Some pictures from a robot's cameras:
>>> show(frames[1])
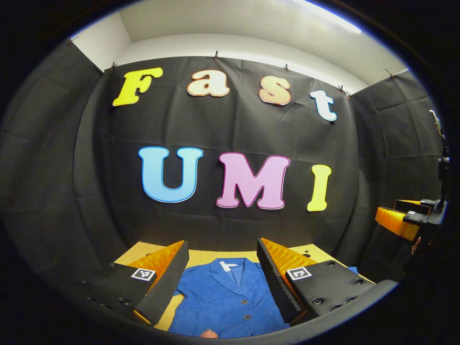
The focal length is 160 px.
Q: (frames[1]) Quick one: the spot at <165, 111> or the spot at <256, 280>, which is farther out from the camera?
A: The spot at <165, 111>, I'd say.
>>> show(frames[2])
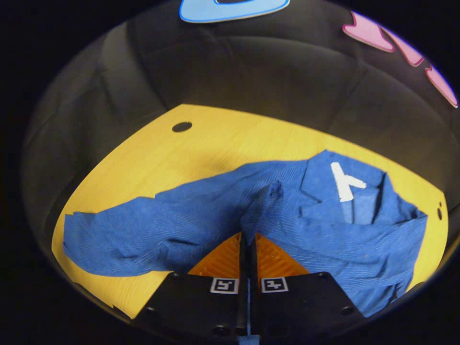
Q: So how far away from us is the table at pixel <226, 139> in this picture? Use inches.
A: Looks like 12.9 inches.
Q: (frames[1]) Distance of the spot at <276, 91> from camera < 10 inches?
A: No.
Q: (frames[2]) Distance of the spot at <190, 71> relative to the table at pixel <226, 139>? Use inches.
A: Roughly 10.4 inches in a straight line.
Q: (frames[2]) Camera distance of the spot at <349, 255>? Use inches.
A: Its depth is about 5.1 inches.
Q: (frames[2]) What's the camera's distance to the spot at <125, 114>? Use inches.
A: That's 15.5 inches.
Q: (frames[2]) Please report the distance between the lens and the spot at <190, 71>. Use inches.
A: 13.2 inches.
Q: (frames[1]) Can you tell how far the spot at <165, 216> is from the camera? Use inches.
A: Somewhere near 28.9 inches.
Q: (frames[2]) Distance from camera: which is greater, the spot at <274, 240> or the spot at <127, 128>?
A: The spot at <127, 128>, by depth.
